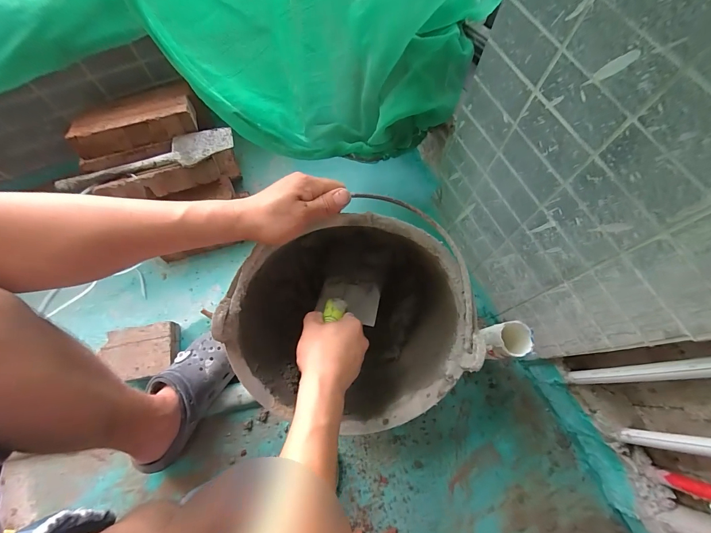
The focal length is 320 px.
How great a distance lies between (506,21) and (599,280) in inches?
12.79

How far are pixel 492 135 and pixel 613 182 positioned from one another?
0.585ft

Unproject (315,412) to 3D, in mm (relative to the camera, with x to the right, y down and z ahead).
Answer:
(-39, 141, 308)

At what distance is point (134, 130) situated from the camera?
1.962 ft

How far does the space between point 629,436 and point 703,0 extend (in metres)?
0.527

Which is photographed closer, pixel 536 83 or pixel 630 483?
pixel 536 83

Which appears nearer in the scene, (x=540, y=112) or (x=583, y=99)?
(x=583, y=99)

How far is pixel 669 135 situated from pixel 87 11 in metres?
0.895

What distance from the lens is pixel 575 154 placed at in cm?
36.0

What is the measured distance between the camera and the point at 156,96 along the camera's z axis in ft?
2.203

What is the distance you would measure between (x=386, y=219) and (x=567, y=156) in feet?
0.708

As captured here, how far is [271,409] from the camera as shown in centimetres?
44.0

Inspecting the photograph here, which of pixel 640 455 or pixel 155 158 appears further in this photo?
pixel 155 158

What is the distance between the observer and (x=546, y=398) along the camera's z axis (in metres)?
0.625

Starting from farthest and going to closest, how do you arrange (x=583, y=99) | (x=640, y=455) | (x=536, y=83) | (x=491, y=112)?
(x=640, y=455) → (x=491, y=112) → (x=536, y=83) → (x=583, y=99)

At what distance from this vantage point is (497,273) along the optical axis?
59.4cm

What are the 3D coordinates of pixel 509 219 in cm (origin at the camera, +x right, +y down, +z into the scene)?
(24.0, -7.3, 50.7)

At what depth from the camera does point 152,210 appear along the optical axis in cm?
31.2

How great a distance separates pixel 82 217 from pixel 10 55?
0.522 m

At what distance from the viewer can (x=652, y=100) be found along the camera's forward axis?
0.275 meters

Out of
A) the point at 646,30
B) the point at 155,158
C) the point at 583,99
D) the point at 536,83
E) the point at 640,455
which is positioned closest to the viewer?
the point at 646,30

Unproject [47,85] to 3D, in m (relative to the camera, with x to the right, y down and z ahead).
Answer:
(-0.588, -0.346, 0.605)

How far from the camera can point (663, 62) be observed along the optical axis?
259 mm
